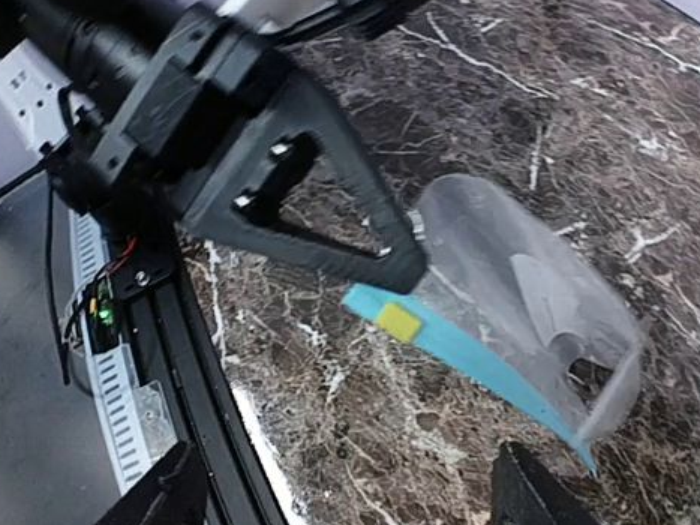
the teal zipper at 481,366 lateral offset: right by 4.9 centimetres
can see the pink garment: false
